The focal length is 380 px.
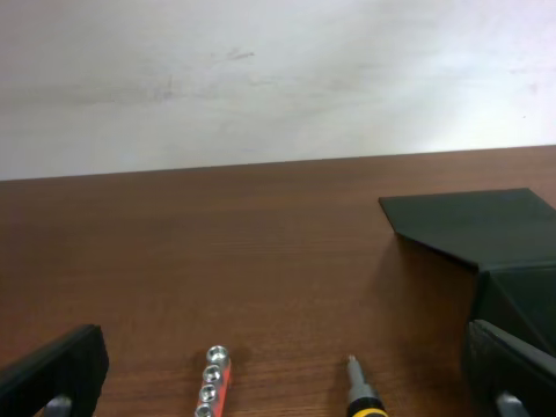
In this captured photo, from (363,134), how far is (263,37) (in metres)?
0.22

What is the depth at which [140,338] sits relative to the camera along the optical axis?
12.61 inches

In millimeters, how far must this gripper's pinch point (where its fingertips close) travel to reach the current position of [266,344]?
226

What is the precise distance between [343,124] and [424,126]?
0.14 meters

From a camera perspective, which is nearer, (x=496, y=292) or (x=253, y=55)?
(x=496, y=292)

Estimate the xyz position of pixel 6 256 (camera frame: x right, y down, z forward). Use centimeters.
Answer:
(-31.5, 5.6, 43.9)

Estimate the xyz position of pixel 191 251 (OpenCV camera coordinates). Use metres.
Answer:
(-0.097, 0.049, 0.425)

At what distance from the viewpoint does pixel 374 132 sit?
61.3 centimetres

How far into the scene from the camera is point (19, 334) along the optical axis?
33.4 centimetres

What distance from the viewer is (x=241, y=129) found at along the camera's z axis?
1.986 feet

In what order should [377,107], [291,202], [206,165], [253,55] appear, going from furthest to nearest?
[206,165] > [377,107] > [253,55] > [291,202]

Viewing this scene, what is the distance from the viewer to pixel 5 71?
55.4 centimetres

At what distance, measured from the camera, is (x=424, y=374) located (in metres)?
0.27

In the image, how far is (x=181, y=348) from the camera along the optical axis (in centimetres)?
30.9

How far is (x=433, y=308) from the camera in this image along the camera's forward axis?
0.33 meters

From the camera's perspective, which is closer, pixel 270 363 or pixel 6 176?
pixel 270 363

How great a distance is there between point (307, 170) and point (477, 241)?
29.8 centimetres

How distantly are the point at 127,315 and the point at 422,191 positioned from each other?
1.297 feet

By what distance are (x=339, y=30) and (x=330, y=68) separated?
54 mm

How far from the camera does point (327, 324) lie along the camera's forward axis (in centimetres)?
32.1

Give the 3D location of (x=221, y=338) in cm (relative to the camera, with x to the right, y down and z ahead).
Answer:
(-4.7, 10.9, 31.5)

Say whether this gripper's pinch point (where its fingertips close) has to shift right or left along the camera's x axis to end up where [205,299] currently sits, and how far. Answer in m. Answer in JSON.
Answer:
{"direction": "left", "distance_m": 0.070}

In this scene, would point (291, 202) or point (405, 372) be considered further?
point (291, 202)

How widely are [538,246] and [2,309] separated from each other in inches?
19.03

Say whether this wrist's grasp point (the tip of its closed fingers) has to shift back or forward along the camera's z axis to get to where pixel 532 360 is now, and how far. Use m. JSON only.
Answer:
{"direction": "back", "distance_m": 0.026}

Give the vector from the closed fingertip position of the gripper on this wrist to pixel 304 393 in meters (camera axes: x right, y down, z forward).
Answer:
(0.017, 0.098, 0.172)

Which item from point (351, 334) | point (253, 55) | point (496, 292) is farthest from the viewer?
point (253, 55)
